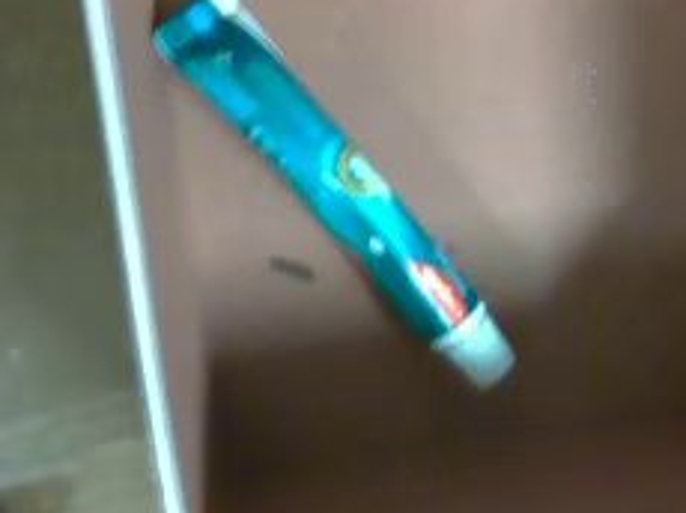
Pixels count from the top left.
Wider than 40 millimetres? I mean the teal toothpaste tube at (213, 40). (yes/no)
No

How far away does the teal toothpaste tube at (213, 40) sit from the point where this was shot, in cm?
About 28.5 centimetres

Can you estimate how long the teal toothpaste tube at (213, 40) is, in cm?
About 14.8 centimetres

